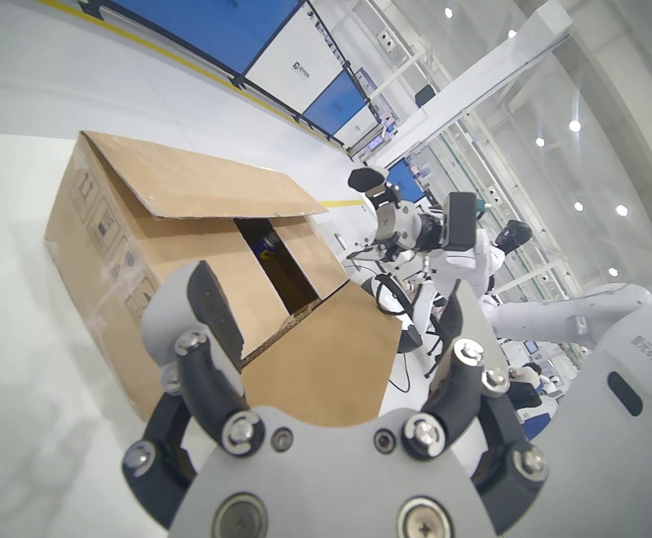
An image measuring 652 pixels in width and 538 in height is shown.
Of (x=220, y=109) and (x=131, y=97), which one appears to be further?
(x=220, y=109)

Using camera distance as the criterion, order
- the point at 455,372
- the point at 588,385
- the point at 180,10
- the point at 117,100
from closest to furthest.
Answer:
the point at 455,372, the point at 588,385, the point at 117,100, the point at 180,10

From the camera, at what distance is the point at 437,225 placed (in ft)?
1.22

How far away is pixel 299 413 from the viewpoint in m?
0.17

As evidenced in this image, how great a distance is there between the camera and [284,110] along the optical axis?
3.61 meters

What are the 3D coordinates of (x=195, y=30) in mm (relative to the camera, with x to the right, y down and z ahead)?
(-1171, -2026, 1903)

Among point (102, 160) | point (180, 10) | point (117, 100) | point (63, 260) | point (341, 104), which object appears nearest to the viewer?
point (102, 160)

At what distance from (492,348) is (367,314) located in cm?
25.8

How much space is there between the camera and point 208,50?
2127 millimetres

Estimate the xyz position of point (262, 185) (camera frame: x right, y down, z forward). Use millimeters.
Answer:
(-100, -119, 345)

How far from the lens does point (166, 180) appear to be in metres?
0.21

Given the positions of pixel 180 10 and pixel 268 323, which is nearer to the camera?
pixel 268 323

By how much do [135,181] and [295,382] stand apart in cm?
20.3

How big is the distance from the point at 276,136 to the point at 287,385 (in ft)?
10.38

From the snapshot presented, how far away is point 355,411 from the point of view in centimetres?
18.8

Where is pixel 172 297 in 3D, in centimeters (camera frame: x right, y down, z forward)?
(-5.6, 1.0, 8.4)

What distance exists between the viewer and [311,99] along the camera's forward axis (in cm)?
356.1

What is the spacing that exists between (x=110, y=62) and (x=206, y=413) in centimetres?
218.7

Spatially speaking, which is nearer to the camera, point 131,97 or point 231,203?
point 231,203

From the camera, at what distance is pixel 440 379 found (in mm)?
82

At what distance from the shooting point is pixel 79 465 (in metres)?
0.20

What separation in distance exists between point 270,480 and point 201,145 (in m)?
2.00

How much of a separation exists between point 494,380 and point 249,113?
313.6 cm
